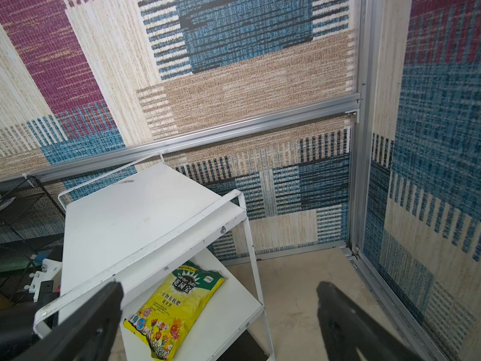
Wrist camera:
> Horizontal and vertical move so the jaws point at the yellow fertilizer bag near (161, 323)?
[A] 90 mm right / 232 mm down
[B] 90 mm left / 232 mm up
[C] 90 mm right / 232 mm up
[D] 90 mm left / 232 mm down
D
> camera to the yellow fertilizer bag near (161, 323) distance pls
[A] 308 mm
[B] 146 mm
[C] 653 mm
A
